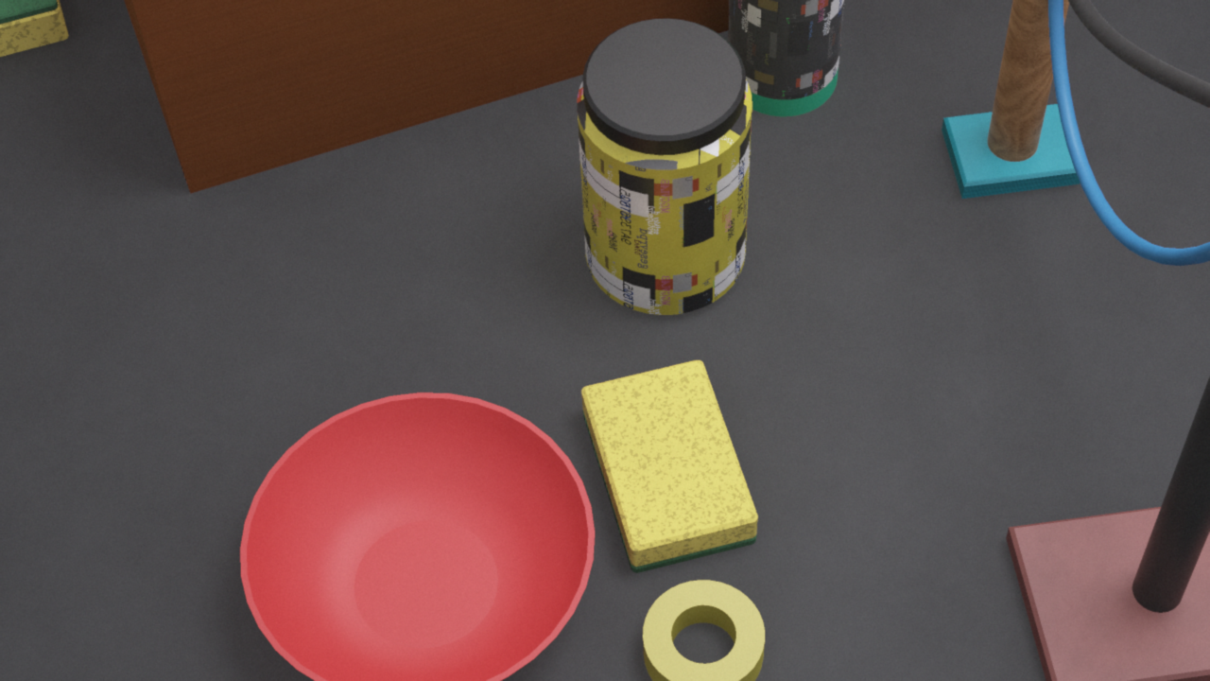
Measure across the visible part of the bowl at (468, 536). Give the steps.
Physical span ≈ 17.3 cm
Edges: (243, 536), (594, 536)
Span in pixels = 594 - 243 = 351 px
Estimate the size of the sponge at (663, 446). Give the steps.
Physical span ≈ 10.5 cm
Edges: (641, 374), (698, 557)
Span in pixels = √((698 - 641)² + (557 - 374)²) = 192 px
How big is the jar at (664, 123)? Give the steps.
Physical span ≈ 16.6 cm
Edges: (664, 19), (664, 314)
Span in pixels = 314 - 19 = 295 px
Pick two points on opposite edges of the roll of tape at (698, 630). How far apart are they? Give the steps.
Physical span ≈ 5.9 cm
Edges: (643, 630), (764, 630)
Span in pixels = 764 - 643 = 121 px
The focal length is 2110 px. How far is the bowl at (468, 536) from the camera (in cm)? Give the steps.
Distance from the camera = focal length × physical span / span in pixels = 2110 × 17.3 / 351 = 104.0 cm
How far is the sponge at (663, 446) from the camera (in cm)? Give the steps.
Distance from the camera = focal length × physical span / span in pixels = 2110 × 10.5 / 192 = 115.4 cm
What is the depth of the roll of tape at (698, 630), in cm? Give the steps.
Distance from the camera = focal length × physical span / span in pixels = 2110 × 5.9 / 121 = 102.9 cm
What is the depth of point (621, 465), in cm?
108.3
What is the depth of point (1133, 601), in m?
1.043
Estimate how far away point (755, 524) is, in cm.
106.8
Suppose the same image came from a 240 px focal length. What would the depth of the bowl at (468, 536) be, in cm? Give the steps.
Distance from the camera = focal length × physical span / span in pixels = 240 × 17.3 / 351 = 11.8 cm
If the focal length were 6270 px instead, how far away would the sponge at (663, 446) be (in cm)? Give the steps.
Distance from the camera = focal length × physical span / span in pixels = 6270 × 10.5 / 192 = 342.9 cm
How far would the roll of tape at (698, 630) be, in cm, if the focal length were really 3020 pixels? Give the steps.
Distance from the camera = focal length × physical span / span in pixels = 3020 × 5.9 / 121 = 147.3 cm
